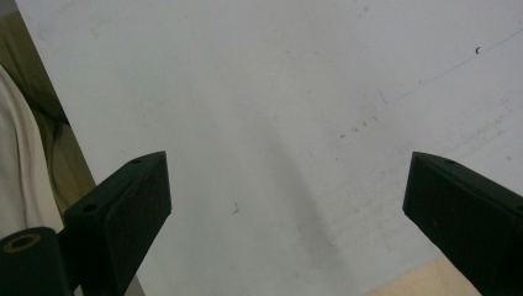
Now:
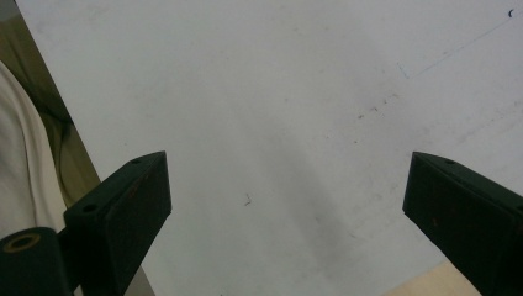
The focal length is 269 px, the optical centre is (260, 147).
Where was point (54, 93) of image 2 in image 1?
[48, 91]
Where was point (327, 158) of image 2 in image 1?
[310, 173]
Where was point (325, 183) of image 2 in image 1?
[307, 195]
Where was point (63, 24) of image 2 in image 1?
[65, 32]
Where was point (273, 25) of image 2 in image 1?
[266, 46]
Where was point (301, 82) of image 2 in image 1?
[290, 101]
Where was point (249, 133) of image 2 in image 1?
[240, 147]
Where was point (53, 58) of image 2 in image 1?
[54, 65]
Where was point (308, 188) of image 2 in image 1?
[292, 199]
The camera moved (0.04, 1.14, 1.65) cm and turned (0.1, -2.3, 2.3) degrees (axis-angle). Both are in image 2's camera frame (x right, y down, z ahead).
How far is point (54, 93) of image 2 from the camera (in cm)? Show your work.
Match in image 1: (48, 91)
Lens distortion: small
With the camera's turn undone = (48, 91) rotated by (-0.1, 2.3, -2.3) degrees = (63, 101)
Shift in x = 63 - 54 = 9 px, too small to triangulate
Depth by eye ≈ 40.7 cm
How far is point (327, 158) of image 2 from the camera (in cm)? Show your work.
Match in image 1: (310, 173)
Lens distortion: small
With the camera's turn undone = (310, 173) rotated by (-0.1, 2.3, -2.3) degrees = (322, 171)
Shift in y = 171 - 158 = 13 px
Pixels from centre = 171 - 147 = 24 px
Depth = (focal length * move down - pixels from centre * move ahead) / shift = (269 * 1.14 - 24 * 1.65) / 13 = (306.66 - 39.6) / 13 = 267.06 / 13 = 20.5 cm
